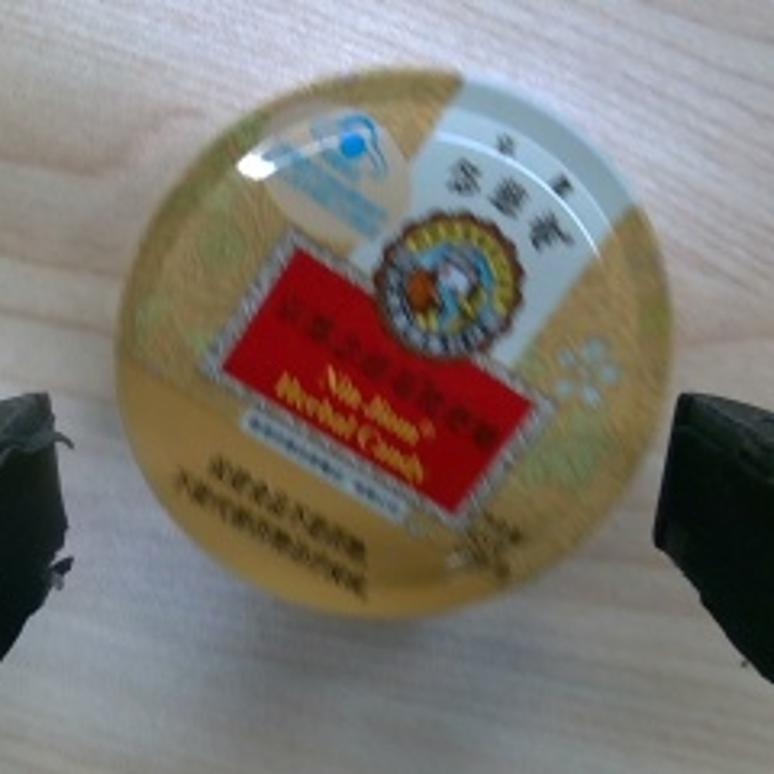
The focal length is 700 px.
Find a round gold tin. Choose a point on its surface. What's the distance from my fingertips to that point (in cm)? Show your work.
Where the fingertips would meet: pixel (357, 427), depth ≈ 11.2 cm
Round gold tin: pixel (395, 317), depth ≈ 8.4 cm
Ahead = object depth − fingertip depth = 8.4 − 11.2 = -2.8 cm
Right of the fingertips ≈ 0.2 cm
Down from the fingertips ≈ -1.5 cm
Total distance = √(ahead² + right² + down²) = √((-2.8)² + 0.2² + (-1.5)²) = 3.2 cm
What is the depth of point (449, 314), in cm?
8.4
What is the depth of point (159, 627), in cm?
11.9
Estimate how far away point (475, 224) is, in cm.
8.1
